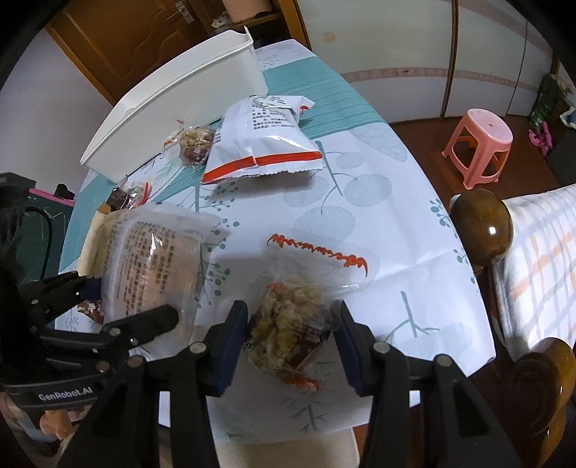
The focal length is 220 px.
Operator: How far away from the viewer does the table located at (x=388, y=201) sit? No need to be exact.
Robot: Around 15 centimetres
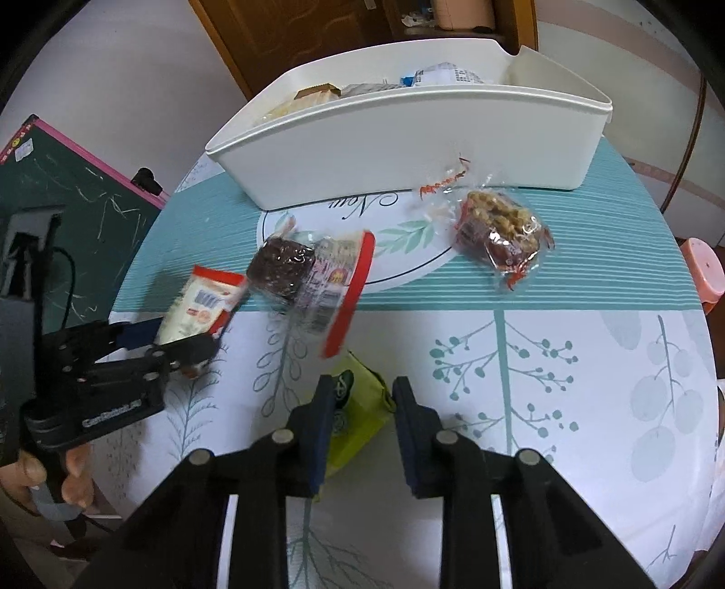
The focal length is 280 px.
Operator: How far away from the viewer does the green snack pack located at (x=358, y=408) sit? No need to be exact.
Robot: Around 12 centimetres
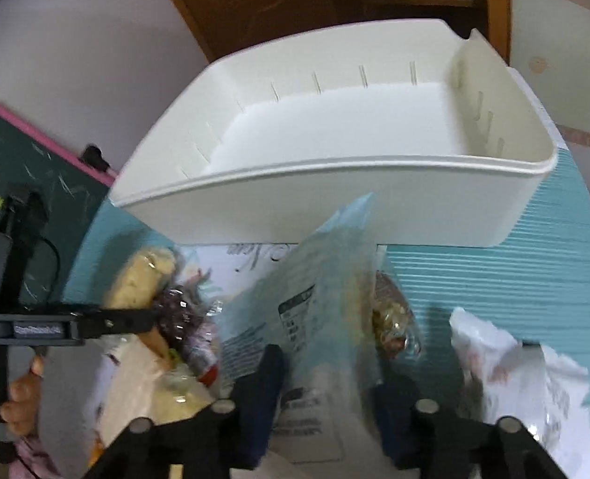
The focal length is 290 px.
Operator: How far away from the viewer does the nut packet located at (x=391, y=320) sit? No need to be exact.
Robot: Around 13 centimetres
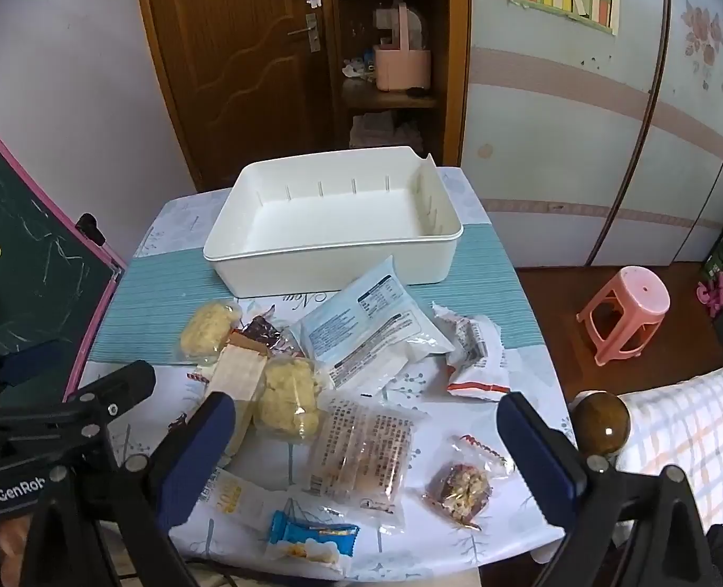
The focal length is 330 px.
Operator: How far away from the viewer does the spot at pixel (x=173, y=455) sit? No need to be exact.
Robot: Around 7 centimetres
